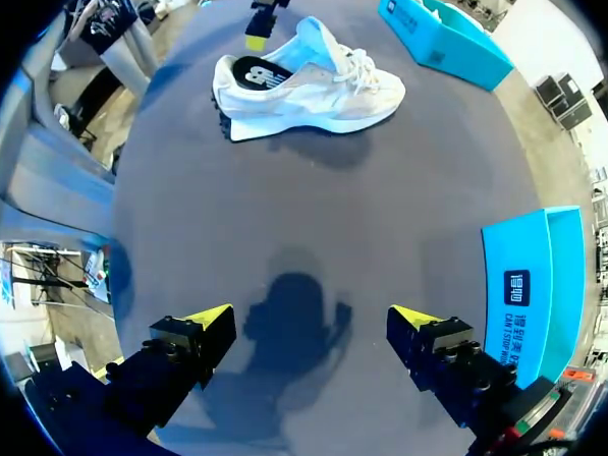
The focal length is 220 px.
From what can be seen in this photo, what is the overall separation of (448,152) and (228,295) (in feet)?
1.379

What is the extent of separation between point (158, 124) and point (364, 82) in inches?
14.07

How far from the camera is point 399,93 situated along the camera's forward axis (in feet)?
0.853

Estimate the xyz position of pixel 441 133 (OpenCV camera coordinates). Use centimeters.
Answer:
(25.2, -17.6, 30.9)

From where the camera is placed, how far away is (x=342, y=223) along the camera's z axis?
0.273 metres

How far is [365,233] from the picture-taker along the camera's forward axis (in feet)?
0.889

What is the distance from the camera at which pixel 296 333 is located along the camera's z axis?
0.246 metres

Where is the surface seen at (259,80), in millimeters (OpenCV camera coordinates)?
(-60, -189, 225)

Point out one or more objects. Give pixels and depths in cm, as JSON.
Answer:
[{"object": "insole", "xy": [253, 72], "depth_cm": 21.8}]

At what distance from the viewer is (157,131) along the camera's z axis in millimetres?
294

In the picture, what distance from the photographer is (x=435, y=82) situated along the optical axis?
0.339m

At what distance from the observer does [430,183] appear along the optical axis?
11.34 inches

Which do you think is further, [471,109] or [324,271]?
[471,109]

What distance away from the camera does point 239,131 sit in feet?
0.913

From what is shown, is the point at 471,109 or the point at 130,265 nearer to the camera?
the point at 130,265

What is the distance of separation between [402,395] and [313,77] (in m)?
0.453

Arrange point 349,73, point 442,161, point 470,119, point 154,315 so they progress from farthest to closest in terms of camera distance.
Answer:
point 470,119
point 442,161
point 154,315
point 349,73

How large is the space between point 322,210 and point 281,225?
56 millimetres
